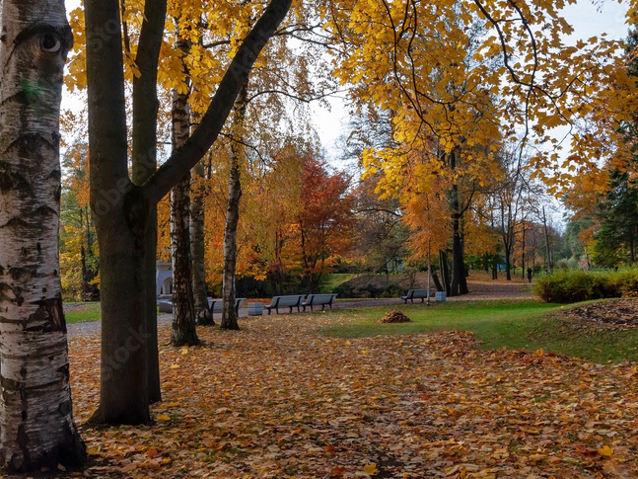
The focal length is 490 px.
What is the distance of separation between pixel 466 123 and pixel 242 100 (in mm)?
8048

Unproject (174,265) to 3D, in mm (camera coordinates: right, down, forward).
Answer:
(-2898, 504, 10149)

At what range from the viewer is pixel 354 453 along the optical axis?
3.99m

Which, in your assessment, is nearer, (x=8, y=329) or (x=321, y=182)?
(x=8, y=329)

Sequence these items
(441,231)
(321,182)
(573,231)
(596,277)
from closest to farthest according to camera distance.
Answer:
(596,277) → (441,231) → (321,182) → (573,231)

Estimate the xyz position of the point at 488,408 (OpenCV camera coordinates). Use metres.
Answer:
(1.81, 1.78, 5.23)

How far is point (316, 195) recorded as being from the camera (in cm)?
2678

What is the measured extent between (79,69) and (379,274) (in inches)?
1167

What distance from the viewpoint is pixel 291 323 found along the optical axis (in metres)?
16.2

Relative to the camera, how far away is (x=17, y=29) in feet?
10.6

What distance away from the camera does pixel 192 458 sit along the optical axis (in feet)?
12.5

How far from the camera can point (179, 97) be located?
9883mm

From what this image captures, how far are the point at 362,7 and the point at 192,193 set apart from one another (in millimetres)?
8054

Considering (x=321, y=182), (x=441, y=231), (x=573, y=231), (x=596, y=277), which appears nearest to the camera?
(x=596, y=277)

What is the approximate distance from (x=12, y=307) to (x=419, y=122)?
501 centimetres

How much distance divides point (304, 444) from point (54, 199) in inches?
105

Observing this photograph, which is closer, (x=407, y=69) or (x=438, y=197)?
(x=407, y=69)

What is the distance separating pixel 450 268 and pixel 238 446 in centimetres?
2962

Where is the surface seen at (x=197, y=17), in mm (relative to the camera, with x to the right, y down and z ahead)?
(-1628, -3005, 6660)

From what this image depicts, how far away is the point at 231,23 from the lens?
6784 mm

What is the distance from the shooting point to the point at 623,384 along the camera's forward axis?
232 inches

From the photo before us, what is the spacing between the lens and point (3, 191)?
3.19 m

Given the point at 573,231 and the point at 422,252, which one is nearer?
the point at 422,252
